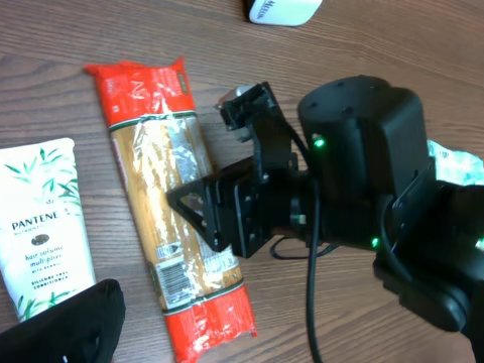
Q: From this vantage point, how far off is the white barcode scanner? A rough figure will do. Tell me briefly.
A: Roughly 40 centimeters from the viewpoint.
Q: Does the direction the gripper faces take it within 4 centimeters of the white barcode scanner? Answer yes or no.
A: no
